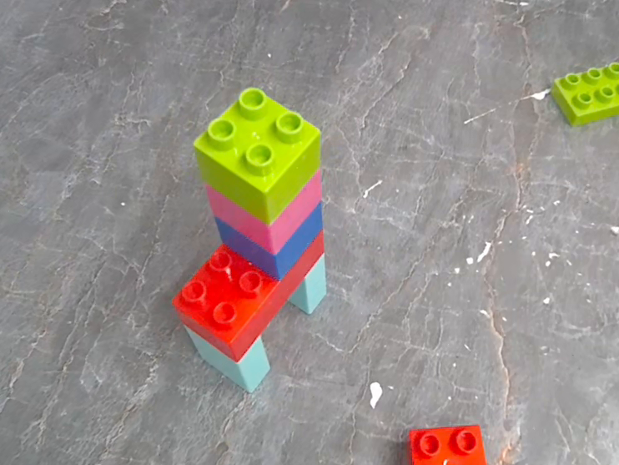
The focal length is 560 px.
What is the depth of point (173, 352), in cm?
27.8
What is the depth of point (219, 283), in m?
0.231
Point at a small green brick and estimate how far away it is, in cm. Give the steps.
Location: (258, 149)
Opposite edges: (224, 195), (292, 113)
Apparent span = sqrt((292 - 224)^2 + (195 - 113)^2) = 107 px
Physical span ≈ 3.6 cm
Distance from the camera = focal length * physical span / apparent span = 560 * 3.6 / 107 = 18.8 cm
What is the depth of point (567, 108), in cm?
35.6
